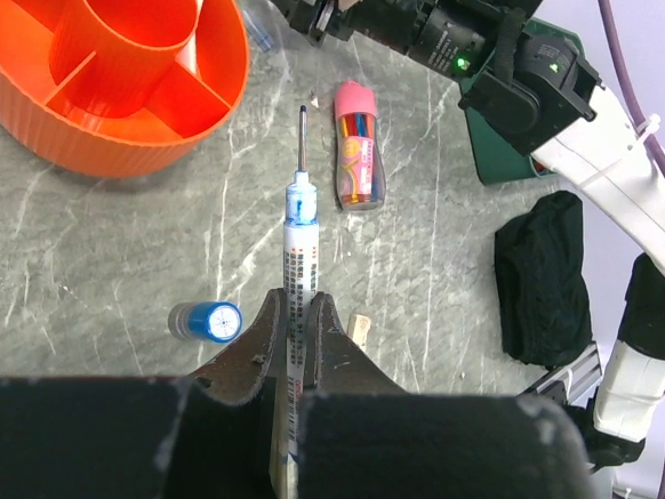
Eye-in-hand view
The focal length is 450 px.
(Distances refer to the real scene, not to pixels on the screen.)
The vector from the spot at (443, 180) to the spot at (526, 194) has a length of 0.240 metres.
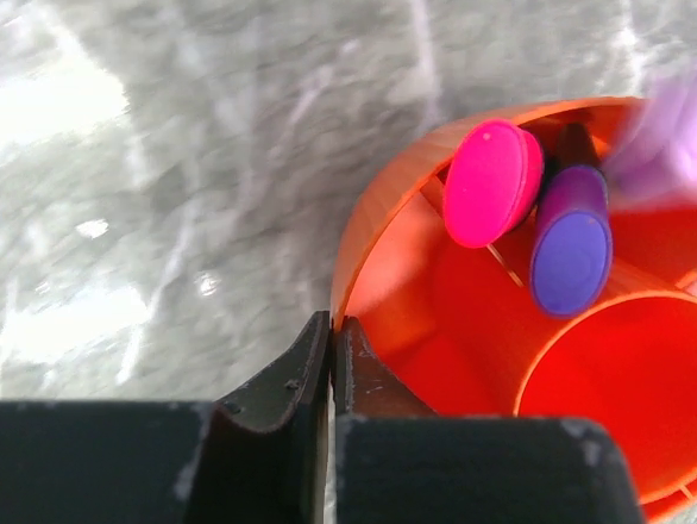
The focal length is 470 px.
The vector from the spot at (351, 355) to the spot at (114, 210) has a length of 0.119 metres.
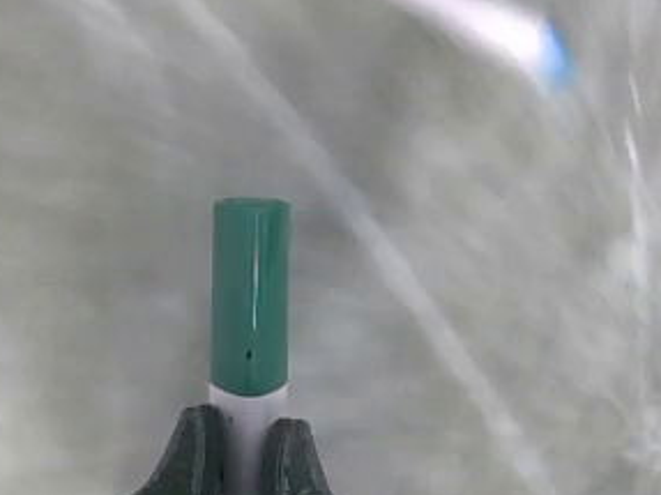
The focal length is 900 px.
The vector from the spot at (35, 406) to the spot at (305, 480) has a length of 0.130 metres.
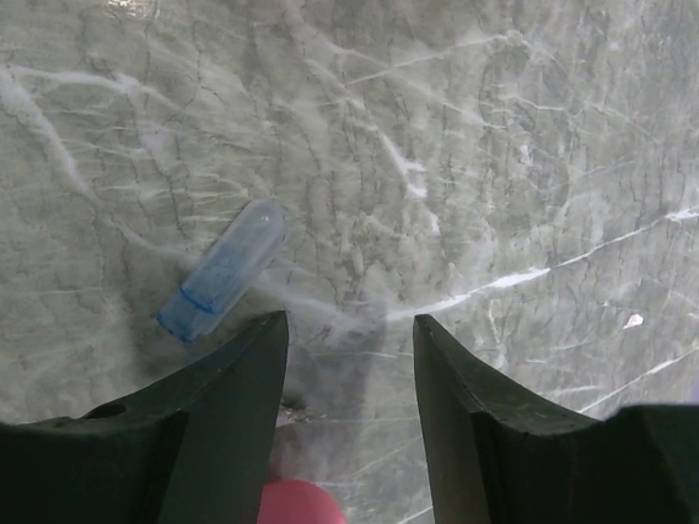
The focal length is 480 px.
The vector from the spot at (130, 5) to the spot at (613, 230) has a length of 0.204 metres.
